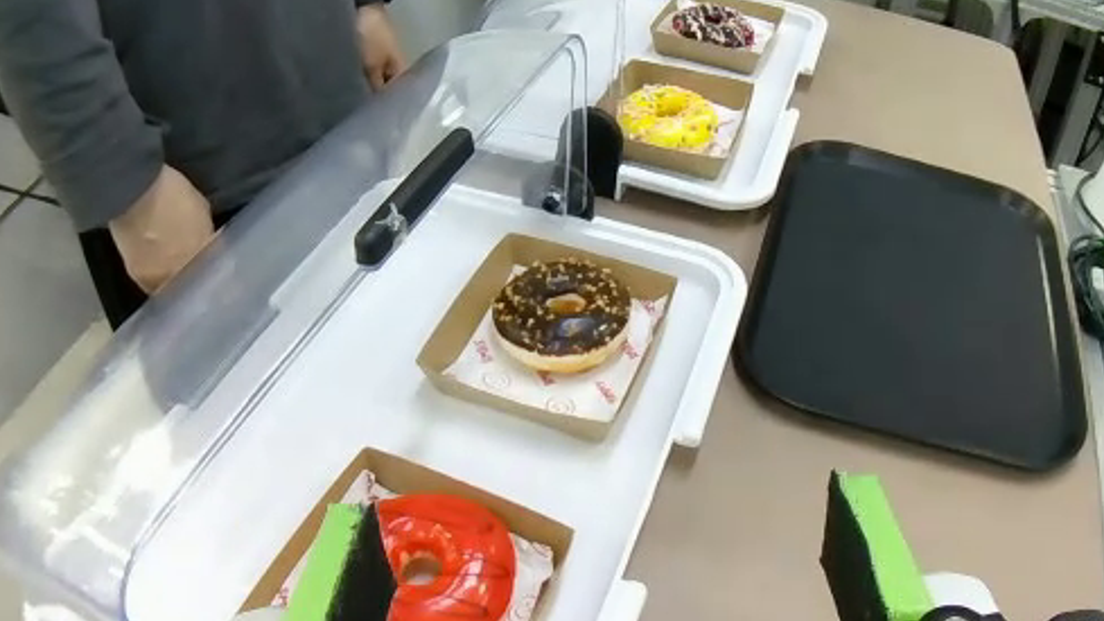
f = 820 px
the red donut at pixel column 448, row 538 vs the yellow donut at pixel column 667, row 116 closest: The red donut.
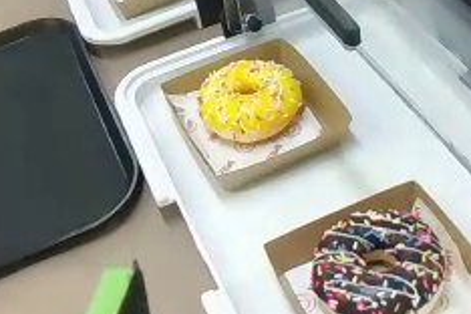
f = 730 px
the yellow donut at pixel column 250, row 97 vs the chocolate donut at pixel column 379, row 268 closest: The chocolate donut.
